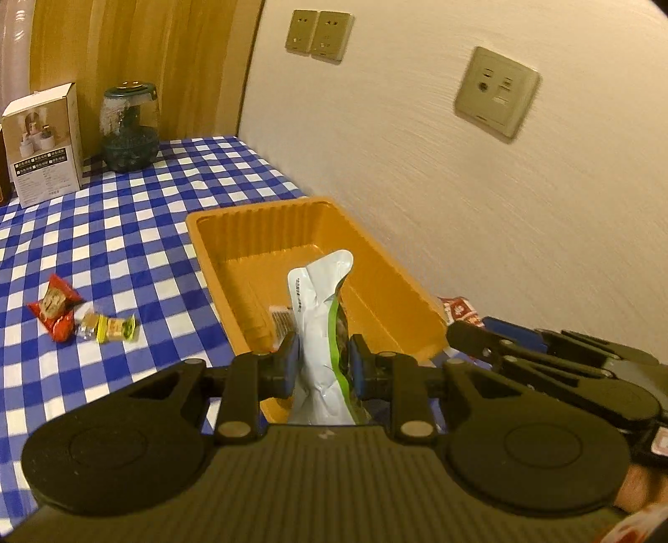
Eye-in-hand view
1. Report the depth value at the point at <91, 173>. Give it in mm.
Approximately 466 millimeters
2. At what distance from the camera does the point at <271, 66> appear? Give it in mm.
Approximately 553 millimeters
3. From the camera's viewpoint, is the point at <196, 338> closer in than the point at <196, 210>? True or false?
True
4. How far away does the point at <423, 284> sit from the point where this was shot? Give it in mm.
Approximately 418 millimeters
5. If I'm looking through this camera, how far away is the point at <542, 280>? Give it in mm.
Approximately 283 millimeters
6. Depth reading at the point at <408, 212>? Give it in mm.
Approximately 408 millimeters
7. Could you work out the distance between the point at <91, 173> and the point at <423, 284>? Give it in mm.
Approximately 629 millimeters
